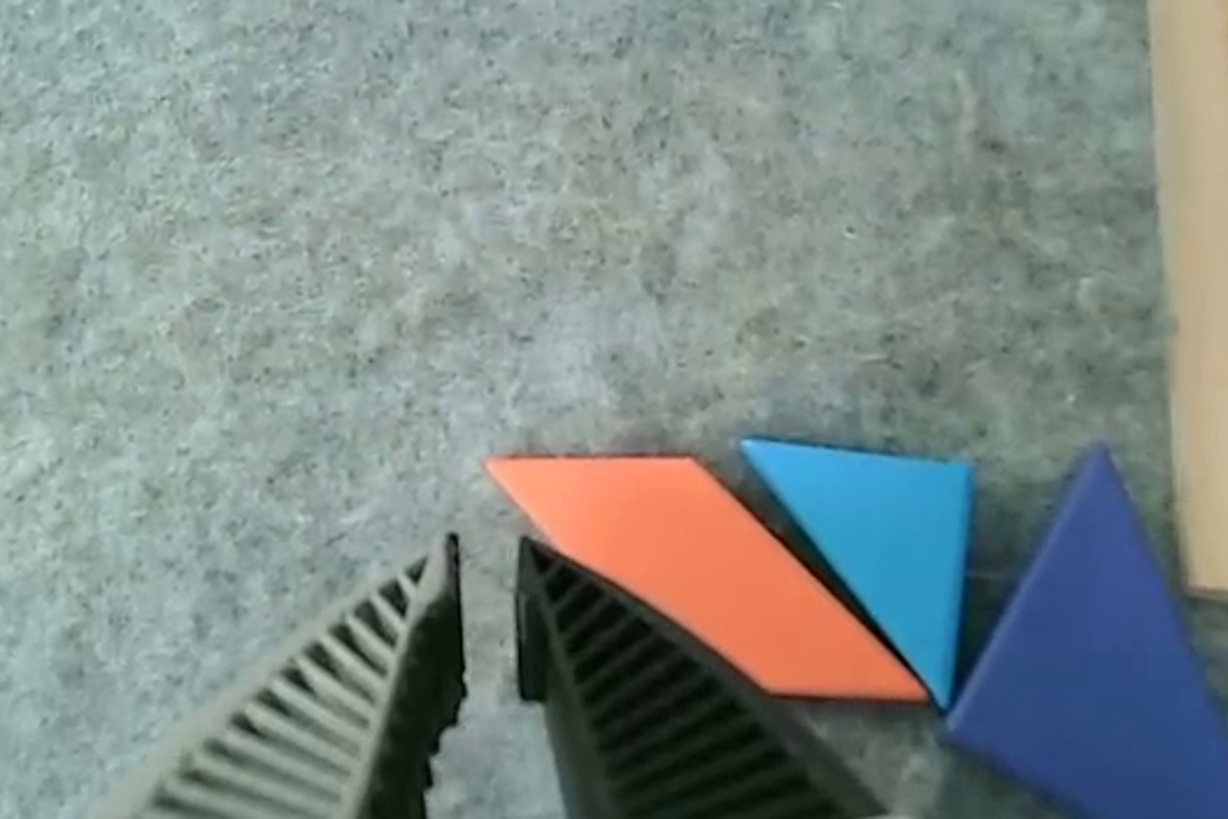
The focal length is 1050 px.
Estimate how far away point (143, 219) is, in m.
0.210
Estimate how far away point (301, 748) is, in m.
0.091
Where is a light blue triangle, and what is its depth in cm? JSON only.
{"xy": [877, 533], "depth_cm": 15.1}
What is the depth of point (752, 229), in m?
0.179
